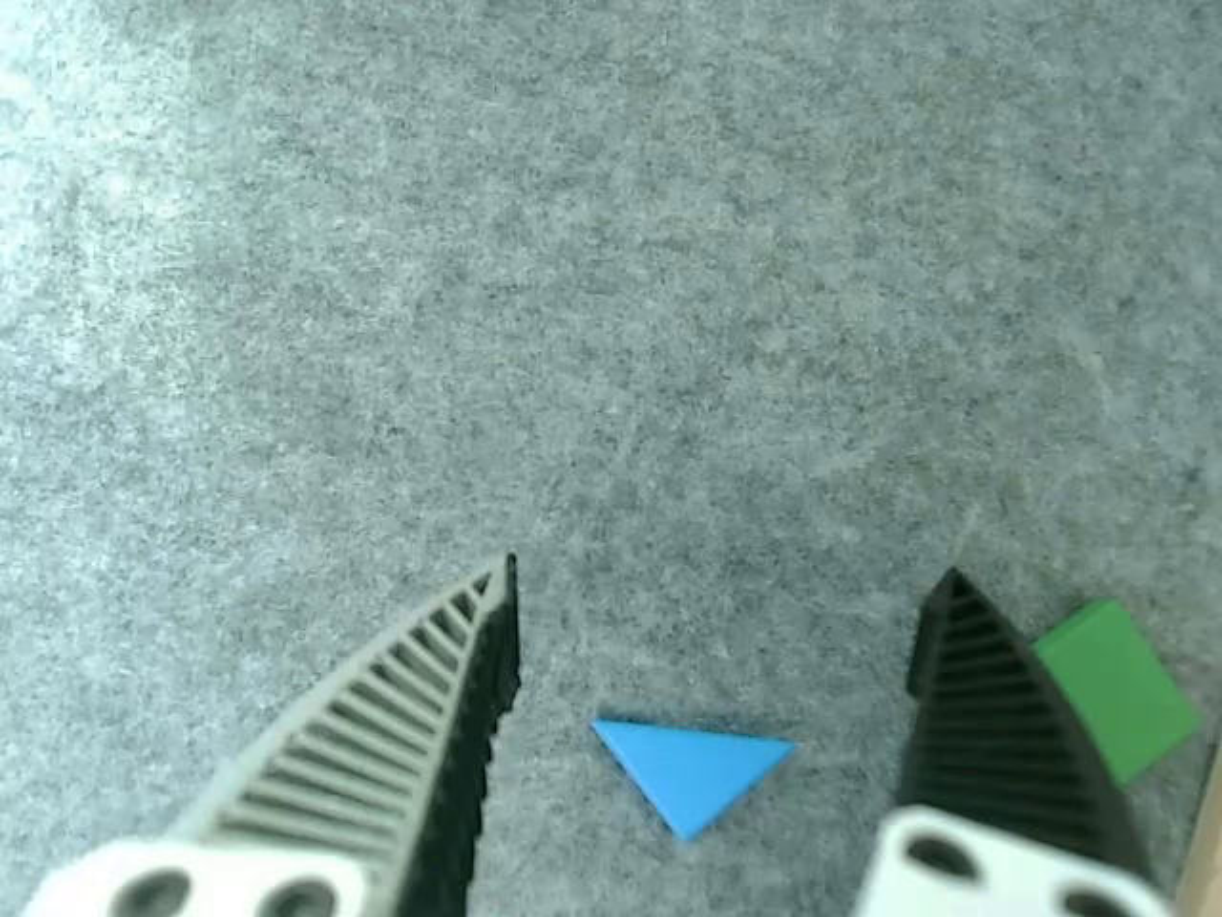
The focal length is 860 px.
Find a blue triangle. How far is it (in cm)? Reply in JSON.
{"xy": [688, 770], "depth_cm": 17.9}
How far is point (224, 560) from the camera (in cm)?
18.5
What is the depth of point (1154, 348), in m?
0.196
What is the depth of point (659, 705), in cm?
18.9
